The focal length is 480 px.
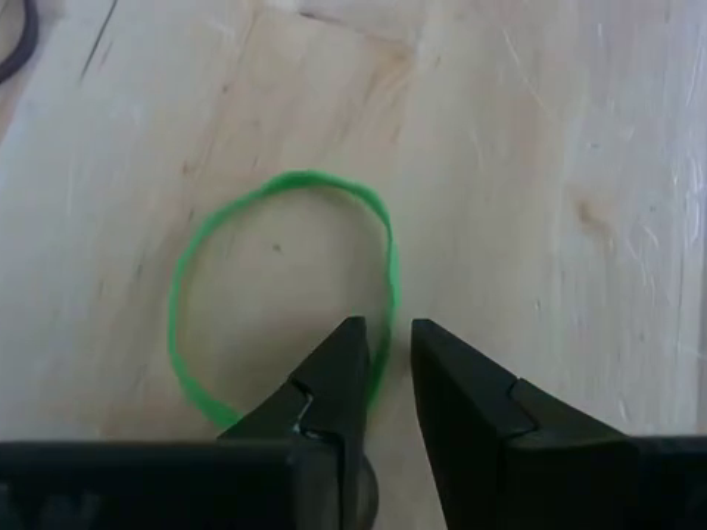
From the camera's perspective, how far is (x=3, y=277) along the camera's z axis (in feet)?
0.34

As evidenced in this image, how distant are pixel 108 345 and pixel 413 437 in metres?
0.07

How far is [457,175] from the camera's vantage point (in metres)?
0.12

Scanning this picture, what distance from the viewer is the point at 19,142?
10.9cm

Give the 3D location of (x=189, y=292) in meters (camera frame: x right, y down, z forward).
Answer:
(-0.037, 0.006, 0.107)

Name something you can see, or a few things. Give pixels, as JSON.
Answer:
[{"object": "green band", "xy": [184, 301]}]

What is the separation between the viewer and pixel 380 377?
0.11 m

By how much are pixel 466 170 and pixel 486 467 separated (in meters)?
0.08

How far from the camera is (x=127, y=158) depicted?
0.11 meters

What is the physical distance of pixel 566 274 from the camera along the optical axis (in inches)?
4.74

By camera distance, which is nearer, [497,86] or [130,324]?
[130,324]

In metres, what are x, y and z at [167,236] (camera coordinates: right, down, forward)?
(-0.042, -0.007, 0.109)

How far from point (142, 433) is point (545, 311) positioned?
0.10m

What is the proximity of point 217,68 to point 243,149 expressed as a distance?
0.02 metres

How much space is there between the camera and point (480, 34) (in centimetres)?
13.1

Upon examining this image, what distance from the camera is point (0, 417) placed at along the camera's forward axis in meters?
0.10
